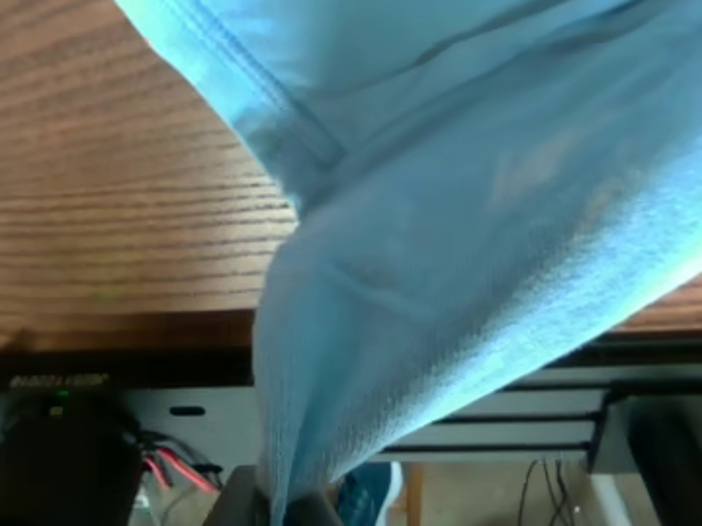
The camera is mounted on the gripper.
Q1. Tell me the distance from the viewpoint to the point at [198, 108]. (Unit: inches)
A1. The depth is 8.4 inches.

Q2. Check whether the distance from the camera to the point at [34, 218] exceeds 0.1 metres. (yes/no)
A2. Yes

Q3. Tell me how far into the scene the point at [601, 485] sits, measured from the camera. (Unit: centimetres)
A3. Somewhere near 161.3 centimetres.

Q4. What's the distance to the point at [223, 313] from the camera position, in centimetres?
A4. About 27.0 centimetres from the camera.

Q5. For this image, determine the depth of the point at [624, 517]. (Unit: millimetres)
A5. The point at [624, 517] sits about 1556 millimetres away.

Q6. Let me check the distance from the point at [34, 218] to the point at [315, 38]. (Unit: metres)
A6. Somewhere around 0.130 metres.

